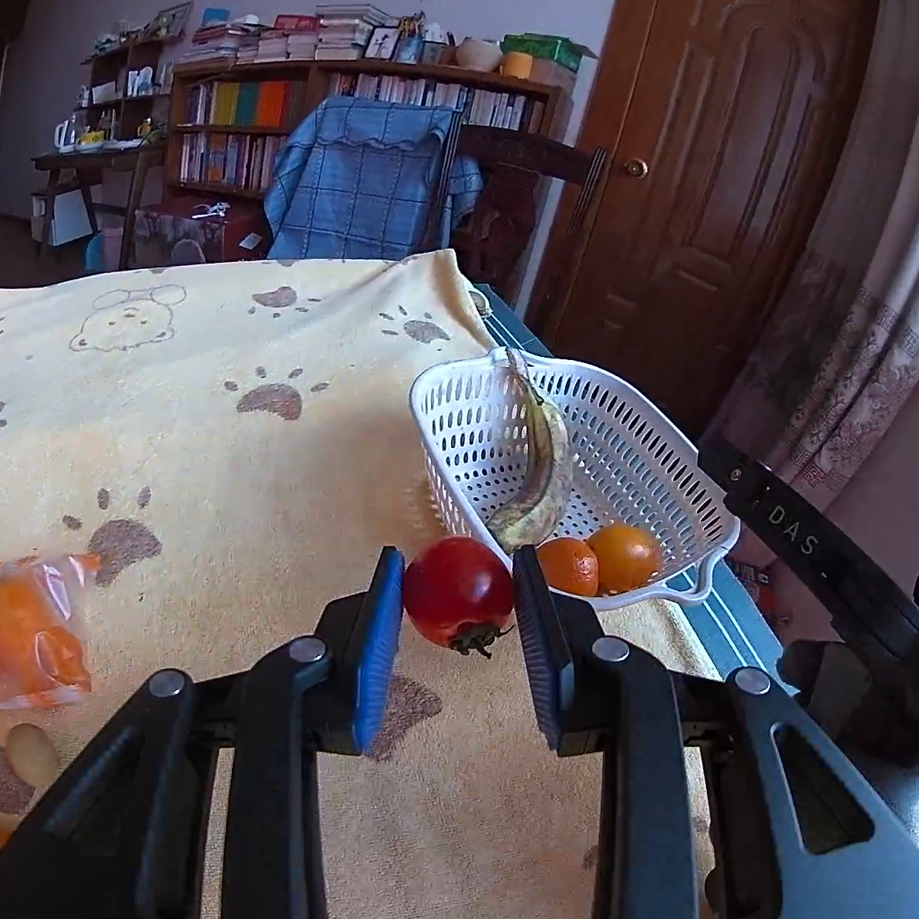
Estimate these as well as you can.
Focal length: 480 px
Out of the white perforated basket at (x=625, y=438) and the red tomato at (x=459, y=592), which one is the farther away?
Answer:
white perforated basket
the red tomato at (x=459, y=592), width
(in cm) Leave out the unit.
Answer:
3.0
Roughly how far is the red tomato at (x=459, y=592) from the yellow paw-print towel at (x=170, y=407) in the actual scene in cm? Leave out the unit.
Answer:
26.4
